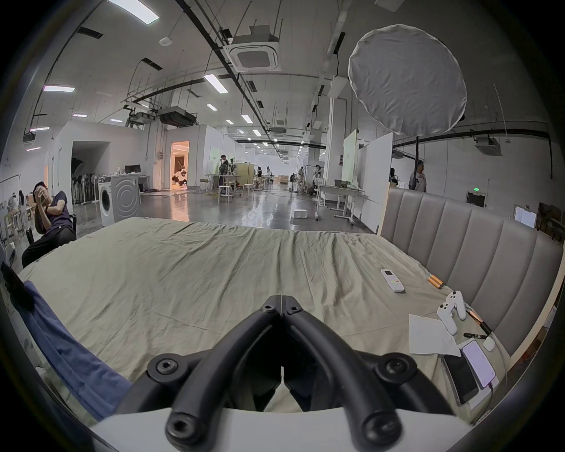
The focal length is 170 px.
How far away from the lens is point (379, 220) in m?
2.50

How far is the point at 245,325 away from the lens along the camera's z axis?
7.2 cm

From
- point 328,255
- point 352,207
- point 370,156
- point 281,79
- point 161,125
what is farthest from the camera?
point 161,125

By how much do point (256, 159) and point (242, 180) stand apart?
1.24 meters

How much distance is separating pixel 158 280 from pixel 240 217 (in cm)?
285.6

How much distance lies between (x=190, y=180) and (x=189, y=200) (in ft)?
8.34

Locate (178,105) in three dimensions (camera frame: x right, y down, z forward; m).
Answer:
(-4.365, -5.028, 4.858)

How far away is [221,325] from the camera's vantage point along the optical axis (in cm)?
32.2

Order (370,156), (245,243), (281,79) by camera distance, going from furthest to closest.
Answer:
1. (281,79)
2. (370,156)
3. (245,243)

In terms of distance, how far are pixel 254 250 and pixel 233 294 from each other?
29.6 centimetres

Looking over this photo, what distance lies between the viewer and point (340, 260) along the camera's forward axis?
2.247ft

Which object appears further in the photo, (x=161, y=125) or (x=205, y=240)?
(x=161, y=125)

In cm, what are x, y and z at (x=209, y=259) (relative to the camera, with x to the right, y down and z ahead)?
(-28.3, 12.8, 60.3)

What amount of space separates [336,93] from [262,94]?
3.88m

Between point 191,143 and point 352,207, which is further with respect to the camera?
point 191,143

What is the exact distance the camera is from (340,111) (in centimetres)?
497.1

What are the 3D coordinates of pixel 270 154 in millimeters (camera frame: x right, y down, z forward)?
(-556, -3224, 7014)

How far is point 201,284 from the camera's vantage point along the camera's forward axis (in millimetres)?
448

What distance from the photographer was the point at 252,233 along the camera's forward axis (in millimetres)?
924

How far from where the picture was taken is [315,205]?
5095mm

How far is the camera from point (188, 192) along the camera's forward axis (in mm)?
5763

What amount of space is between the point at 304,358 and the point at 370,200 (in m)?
3.37

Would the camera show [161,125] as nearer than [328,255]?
No
